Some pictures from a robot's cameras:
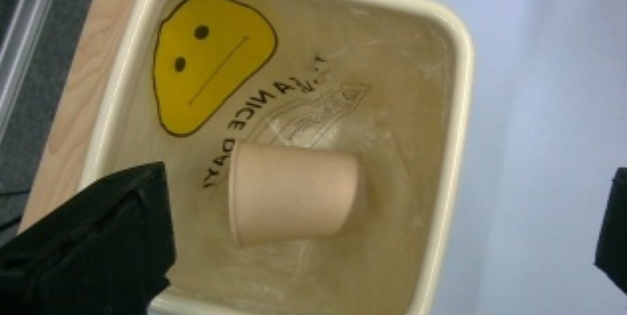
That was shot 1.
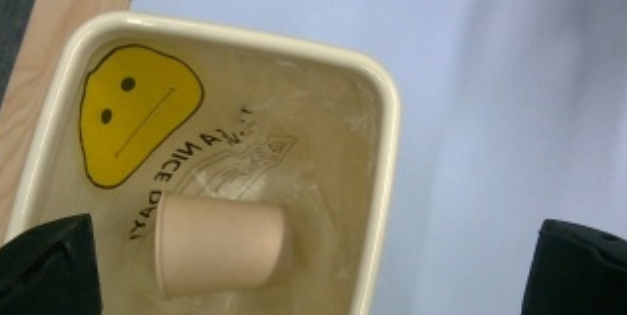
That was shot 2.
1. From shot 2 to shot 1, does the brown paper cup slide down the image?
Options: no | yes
no
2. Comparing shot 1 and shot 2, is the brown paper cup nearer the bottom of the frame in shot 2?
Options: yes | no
yes
